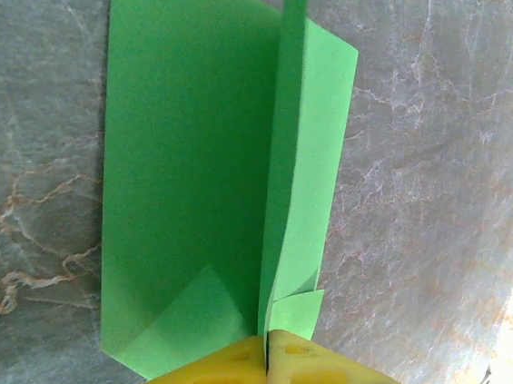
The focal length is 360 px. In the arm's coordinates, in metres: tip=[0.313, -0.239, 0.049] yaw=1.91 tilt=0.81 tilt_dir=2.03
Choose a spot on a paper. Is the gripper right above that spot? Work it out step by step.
Paper: at (192, 162)
Where the gripper would land: (199, 300)
Offset right in the picture ~ 0.003 m
Offset up in the picture ~ 0.045 m
Picture right, in the arm's axes = (cos(yaw), sin(yaw)) = (cos(1.91), sin(1.91)) = (-0.333, 0.943)
Picture up, in the arm's axes = (-sin(yaw), cos(yaw)) = (-0.943, -0.333)
Move = offset right * picture right + offset up * picture up = 0.003 * (-0.333, 0.943) + 0.045 * (-0.943, -0.333) = (-0.043, -0.012) m
Target = tip + move = (0.313, -0.239) + (-0.043, -0.012) = (0.270, -0.251) m
Distance to move = sqrt((-0.043)**2 + (-0.012)**2) = 0.045 m
Lined up (within 0.02 m)? 0.045 >= 0.02, so no
